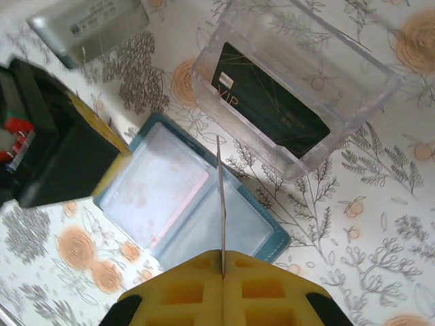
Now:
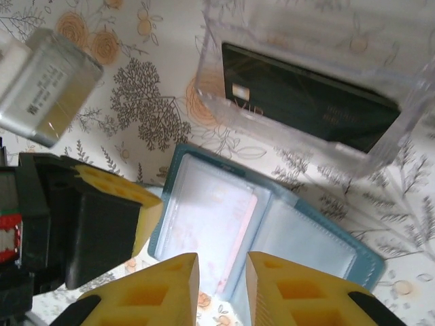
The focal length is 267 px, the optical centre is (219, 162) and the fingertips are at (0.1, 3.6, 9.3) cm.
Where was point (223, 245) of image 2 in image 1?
[167, 208]
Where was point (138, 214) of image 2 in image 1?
[114, 160]
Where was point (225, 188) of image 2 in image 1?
[185, 160]
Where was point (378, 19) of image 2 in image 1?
[335, 70]
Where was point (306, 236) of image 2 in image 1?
[240, 213]
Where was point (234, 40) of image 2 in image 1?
[234, 43]
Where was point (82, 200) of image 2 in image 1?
[73, 128]
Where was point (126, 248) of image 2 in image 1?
[90, 186]
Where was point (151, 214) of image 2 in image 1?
[121, 163]
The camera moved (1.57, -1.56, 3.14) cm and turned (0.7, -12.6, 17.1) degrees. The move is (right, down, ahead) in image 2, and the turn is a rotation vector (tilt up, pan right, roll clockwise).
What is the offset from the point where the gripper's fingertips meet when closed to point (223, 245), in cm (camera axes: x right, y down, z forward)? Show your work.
In image 1: (167, 208)
Lens distortion: small
Without the rotation = (167, 208) rotated by (-0.7, 12.6, -17.1) degrees = (242, 215)
Disparity in y = 215 - 245 = -30 px
Pixels from centre = 215 - 162 = 53 px
Depth = (focal length * move down - pixels from centre * move ahead) / disparity = (267 * (-1.56) - 53 * 3.14) / (-30) = (-416.52 - 166.42) / (-30) = -582.94 / (-30) = 19.4 cm
Right of the camera = (x - centre x) * depth / focal length = (223 - 219) * 19.4 / 267 = 0.3 cm
Down from the camera = (y - centre y) * depth / focal length = (245 - 162) * 19.4 / 267 = 6.0 cm
Offset = (right, down, depth) - fingertips = (0.3, 6.0, 19.4) - (0.1, 3.6, 9.3) = (0.2, 2.4, 10.1) cm
Between the fingers? no
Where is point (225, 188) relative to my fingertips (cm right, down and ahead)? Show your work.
In image 1: (185, 160)
Lens distortion: small
Without the rotation = (185, 160) rotated by (-0.7, 12.6, -17.1) degrees = (245, 165)
Disparity in y = 165 - 188 = -23 px
Pixels from centre = 165 - 162 = 3 px
Depth = (focal length * move down - pixels from centre * move ahead) / disparity = (267 * (-1.56) - 3 * 3.14) / (-23) = (-416.52 - 9.42) / (-23) = -425.94 / (-23) = 18.5 cm
Right of the camera = (x - centre x) * depth / focal length = (225 - 219) * 18.5 / 267 = 0.4 cm
Down from the camera = (y - centre y) * depth / focal length = (188 - 162) * 18.5 / 267 = 1.8 cm
Offset = (right, down, depth) - fingertips = (0.4, 1.8, 18.5) - (0.1, 3.6, 9.3) = (0.3, -1.8, 9.2) cm
Between the fingers? no
